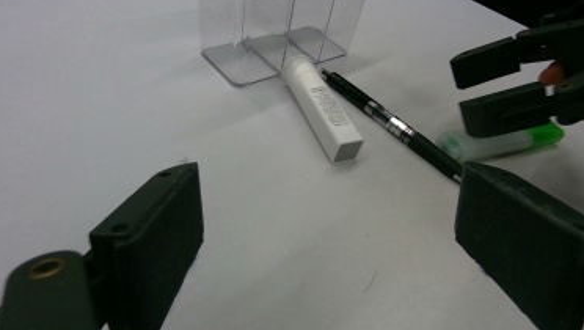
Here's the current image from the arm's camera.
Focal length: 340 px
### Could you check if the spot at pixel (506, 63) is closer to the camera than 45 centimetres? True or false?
true

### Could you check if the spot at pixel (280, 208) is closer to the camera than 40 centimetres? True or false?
true

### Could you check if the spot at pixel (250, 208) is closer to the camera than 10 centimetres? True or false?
false

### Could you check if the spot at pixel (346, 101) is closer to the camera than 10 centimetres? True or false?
false

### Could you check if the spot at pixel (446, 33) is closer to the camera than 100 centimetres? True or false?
true

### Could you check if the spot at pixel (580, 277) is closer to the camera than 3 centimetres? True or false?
false

